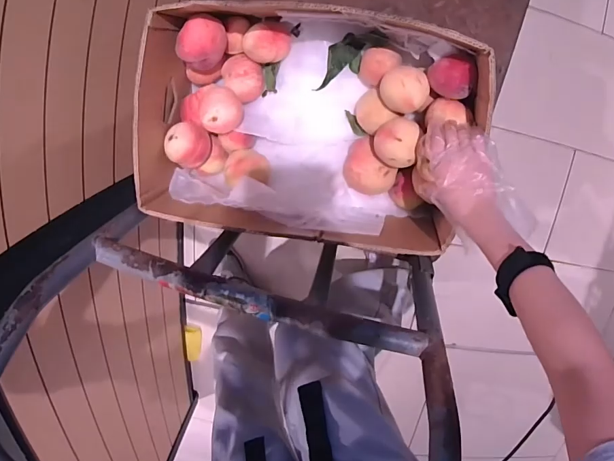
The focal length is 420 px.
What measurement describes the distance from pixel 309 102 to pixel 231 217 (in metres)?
0.207

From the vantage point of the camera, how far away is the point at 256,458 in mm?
511

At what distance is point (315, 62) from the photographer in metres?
0.604

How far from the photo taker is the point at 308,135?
25.04 inches

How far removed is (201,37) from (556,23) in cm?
77.5

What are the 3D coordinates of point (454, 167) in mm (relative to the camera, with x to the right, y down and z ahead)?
(171, -74, 466)

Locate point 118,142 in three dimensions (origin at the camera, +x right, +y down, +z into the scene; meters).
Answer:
(-0.327, -0.143, 0.652)

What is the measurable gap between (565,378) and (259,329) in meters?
0.783

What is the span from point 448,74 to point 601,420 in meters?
0.457

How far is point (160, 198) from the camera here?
61.8cm

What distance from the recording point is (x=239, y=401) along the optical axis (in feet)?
2.052

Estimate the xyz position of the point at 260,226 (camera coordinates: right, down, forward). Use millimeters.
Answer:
(-67, -6, 598)

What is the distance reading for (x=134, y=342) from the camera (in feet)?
2.766

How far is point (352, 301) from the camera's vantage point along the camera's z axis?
0.686 m

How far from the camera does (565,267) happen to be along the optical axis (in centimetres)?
97.2

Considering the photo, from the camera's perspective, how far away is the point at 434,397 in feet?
1.281
